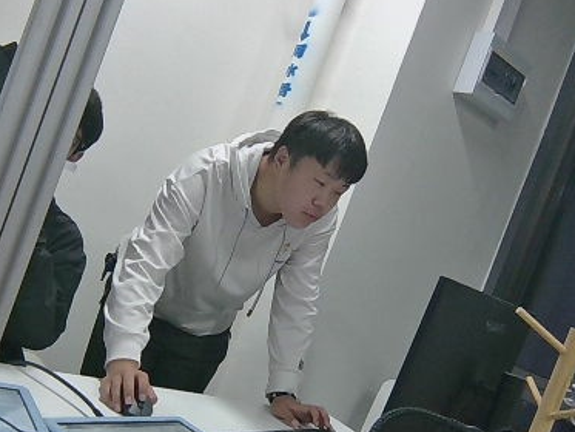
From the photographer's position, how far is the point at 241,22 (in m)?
2.72

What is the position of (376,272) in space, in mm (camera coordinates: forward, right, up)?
(2711, 339, -214)

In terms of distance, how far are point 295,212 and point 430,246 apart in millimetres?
1290

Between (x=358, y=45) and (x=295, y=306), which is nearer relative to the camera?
(x=295, y=306)

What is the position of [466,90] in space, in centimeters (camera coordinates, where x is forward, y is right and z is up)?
(269.1, 66.2, 46.3)

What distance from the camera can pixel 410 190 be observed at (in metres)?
2.73

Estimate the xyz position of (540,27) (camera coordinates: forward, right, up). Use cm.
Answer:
(296.5, 102.6, 76.4)

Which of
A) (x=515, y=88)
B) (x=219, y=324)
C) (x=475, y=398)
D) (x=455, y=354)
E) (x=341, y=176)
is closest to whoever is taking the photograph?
(x=455, y=354)

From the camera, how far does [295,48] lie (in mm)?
2872

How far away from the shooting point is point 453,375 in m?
1.15

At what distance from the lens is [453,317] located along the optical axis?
3.542 ft

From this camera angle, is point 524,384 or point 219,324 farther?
point 219,324

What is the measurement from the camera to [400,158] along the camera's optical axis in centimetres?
264.3

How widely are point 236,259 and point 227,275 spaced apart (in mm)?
49

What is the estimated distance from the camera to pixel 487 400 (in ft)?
3.98

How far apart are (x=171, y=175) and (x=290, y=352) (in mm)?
529

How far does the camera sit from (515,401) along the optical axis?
1181 millimetres

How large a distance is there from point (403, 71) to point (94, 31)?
6.727 feet

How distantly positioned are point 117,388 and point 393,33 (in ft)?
5.65

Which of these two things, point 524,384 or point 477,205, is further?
point 477,205

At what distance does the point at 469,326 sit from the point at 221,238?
81.6cm

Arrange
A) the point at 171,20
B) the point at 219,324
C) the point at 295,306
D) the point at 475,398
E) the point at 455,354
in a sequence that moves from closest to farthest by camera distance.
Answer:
the point at 455,354
the point at 475,398
the point at 295,306
the point at 219,324
the point at 171,20

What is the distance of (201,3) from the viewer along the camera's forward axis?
102.83 inches
